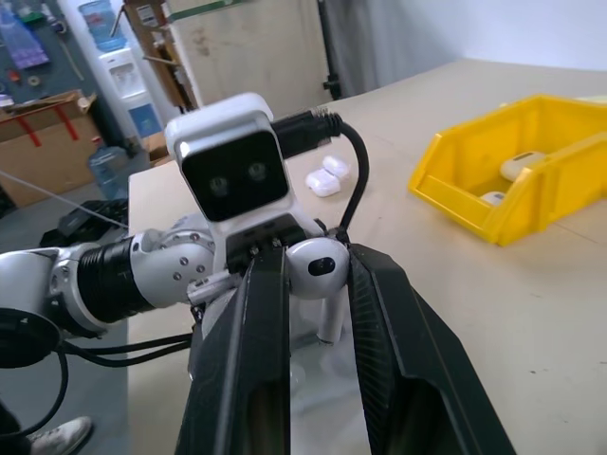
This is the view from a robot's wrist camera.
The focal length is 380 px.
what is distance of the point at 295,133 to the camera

172 mm

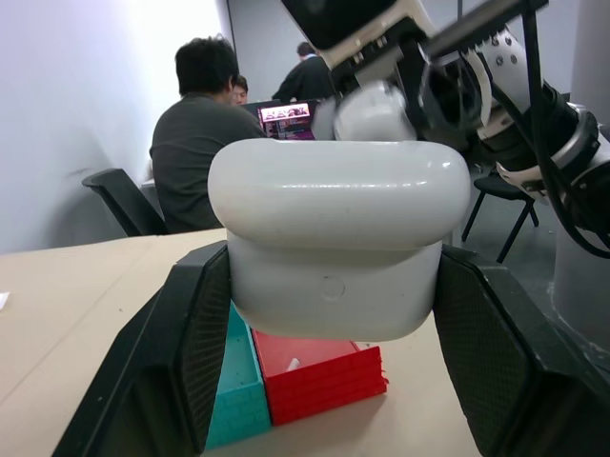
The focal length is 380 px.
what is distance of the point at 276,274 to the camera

88 mm

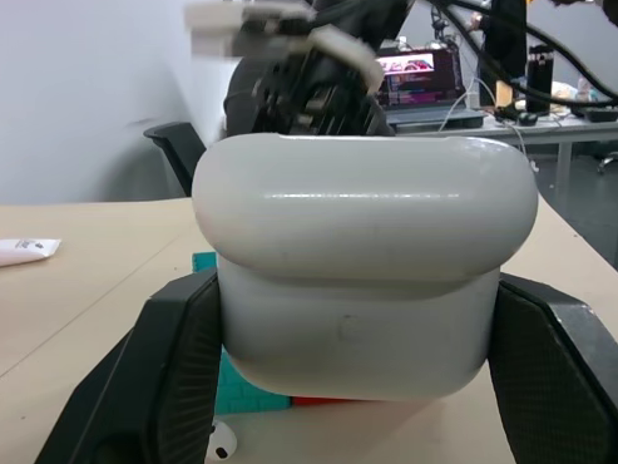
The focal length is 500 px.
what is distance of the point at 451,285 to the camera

80 mm

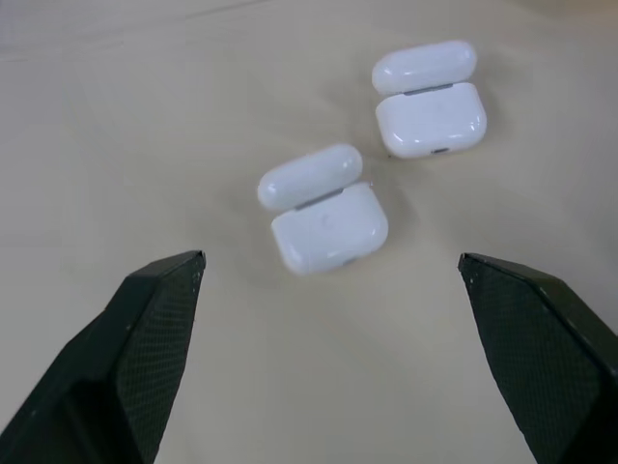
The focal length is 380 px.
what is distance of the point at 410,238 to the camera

183 mm

